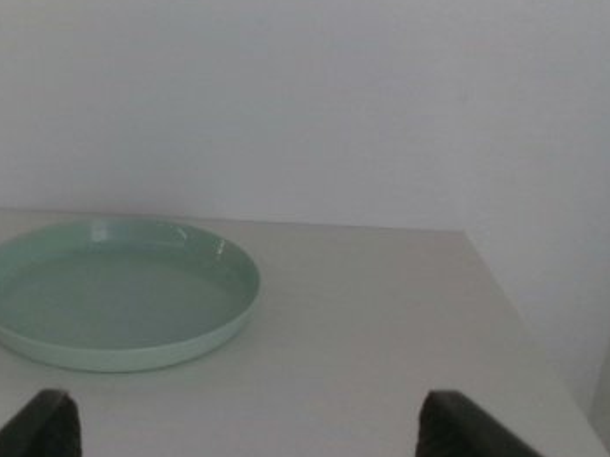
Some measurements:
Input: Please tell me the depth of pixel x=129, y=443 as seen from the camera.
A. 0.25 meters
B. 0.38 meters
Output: B
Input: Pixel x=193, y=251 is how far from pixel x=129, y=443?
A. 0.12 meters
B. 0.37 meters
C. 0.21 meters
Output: C
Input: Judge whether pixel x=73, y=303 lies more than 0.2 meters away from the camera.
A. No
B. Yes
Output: B
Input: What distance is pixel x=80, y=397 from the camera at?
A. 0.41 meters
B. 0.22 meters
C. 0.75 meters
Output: A
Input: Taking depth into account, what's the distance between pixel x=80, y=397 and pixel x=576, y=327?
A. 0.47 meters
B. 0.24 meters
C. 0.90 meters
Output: A
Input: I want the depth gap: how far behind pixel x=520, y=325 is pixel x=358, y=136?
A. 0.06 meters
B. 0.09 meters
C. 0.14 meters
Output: B
